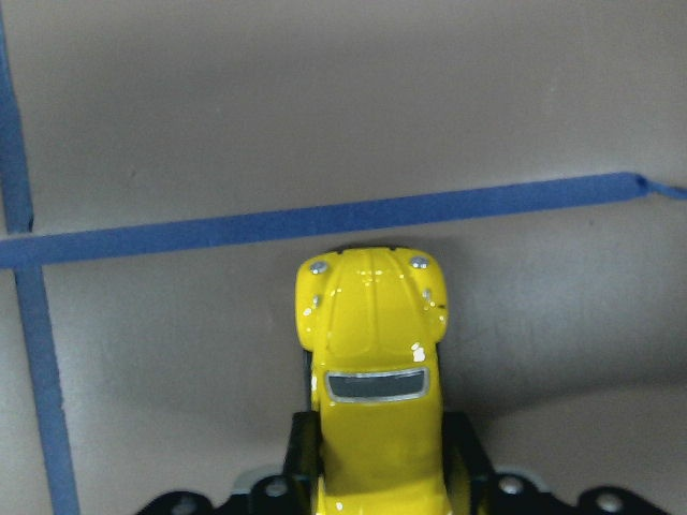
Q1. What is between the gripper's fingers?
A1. A yellow toy car

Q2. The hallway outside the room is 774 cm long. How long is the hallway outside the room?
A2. The hallway is 774 cm long.

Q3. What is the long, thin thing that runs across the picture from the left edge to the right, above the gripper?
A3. It is a strip of blue tape.

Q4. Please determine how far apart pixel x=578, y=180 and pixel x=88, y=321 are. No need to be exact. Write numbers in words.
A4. One hundred eighty-one millimetres

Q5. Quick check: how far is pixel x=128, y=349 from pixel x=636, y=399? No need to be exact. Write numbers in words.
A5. One hundred eighty-five millimetres

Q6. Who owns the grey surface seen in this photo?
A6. Can't tell from the photo

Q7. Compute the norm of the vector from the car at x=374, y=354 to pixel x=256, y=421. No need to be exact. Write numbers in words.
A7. Sixty-five millimetres

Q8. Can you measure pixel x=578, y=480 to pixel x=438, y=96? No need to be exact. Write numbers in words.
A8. One hundred forty-nine millimetres

